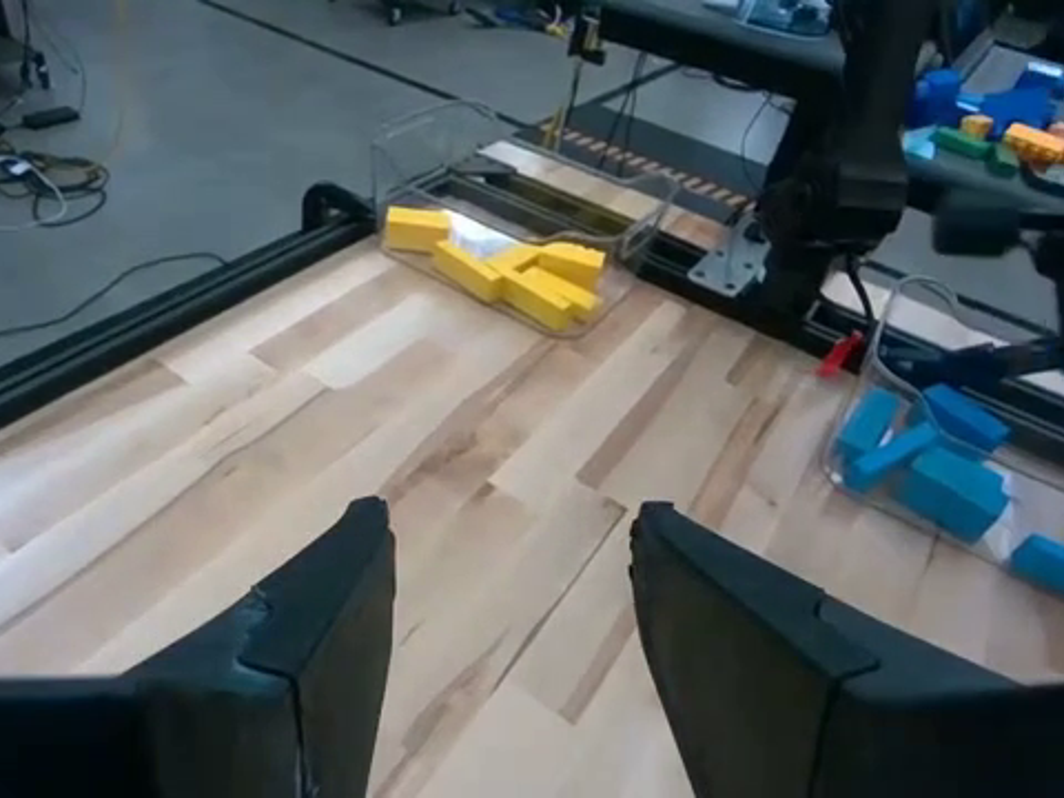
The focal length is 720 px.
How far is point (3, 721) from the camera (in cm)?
3.5
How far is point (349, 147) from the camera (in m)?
2.946
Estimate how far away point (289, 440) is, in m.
0.501
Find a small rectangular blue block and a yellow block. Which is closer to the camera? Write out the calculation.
Small rectangular blue block: pixel (963, 420), depth ≈ 54.4 cm
Yellow block: pixel (415, 229), depth ≈ 68.0 cm
Comparison: 54.4 < 68.0
Closer to the camera: small rectangular blue block
